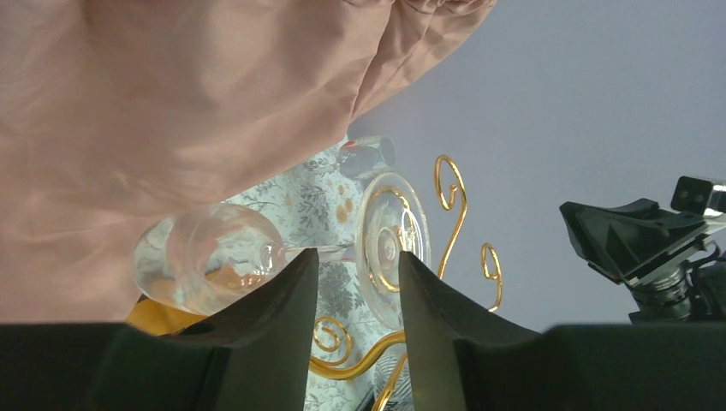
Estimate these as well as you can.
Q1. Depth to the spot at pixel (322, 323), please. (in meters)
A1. around 0.638 m

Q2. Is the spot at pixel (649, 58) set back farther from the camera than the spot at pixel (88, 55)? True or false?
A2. true

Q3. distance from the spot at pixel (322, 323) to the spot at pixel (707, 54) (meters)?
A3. around 0.775 m

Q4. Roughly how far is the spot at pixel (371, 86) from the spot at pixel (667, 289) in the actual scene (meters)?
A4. around 0.407 m

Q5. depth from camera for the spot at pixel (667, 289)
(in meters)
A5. around 0.398 m

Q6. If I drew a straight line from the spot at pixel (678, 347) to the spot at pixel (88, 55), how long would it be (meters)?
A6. around 0.214 m

